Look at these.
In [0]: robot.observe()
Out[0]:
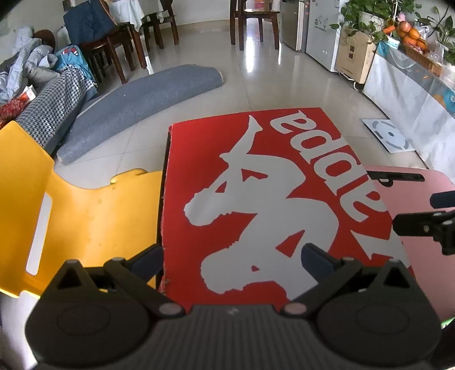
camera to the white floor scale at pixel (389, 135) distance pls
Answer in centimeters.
83.3 cm.

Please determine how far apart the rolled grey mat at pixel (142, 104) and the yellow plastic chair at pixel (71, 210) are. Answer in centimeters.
77.4 cm.

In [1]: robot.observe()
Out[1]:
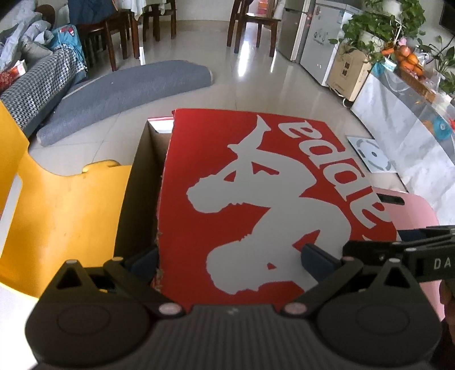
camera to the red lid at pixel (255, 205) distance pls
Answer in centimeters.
17.8 cm.

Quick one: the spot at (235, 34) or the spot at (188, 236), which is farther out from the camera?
The spot at (235, 34).

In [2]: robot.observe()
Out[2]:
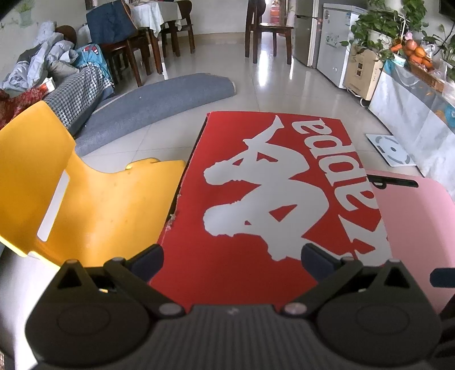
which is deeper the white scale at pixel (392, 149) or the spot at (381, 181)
The white scale at pixel (392, 149).

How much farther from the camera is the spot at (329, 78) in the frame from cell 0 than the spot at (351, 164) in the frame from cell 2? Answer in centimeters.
99.4 cm.

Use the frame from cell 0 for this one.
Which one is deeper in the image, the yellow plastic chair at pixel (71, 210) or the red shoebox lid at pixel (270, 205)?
The yellow plastic chair.

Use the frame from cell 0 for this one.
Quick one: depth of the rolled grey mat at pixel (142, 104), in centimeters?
93.2 cm.

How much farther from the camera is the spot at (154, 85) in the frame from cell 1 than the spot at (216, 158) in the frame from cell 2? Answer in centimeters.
64.9 cm.

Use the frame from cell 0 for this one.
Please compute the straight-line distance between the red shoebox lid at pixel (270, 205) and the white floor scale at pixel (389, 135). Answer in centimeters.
104.2 cm.

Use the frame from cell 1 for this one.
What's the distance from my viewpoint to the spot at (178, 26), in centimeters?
241.9 cm.

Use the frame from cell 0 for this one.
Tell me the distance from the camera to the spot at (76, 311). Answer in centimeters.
4.6 cm.

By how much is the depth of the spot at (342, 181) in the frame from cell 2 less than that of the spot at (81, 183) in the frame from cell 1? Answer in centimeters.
9.4 cm.

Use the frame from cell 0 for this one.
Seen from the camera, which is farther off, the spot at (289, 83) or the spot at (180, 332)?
The spot at (289, 83).

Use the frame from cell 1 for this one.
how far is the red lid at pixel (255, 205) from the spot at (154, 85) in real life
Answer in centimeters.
103.3 cm.

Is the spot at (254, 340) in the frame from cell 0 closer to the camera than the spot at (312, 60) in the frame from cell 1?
Yep.

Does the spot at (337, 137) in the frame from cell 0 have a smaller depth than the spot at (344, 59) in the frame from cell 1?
Yep.

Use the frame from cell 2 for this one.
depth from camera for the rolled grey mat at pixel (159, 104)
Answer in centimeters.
102.7 cm.

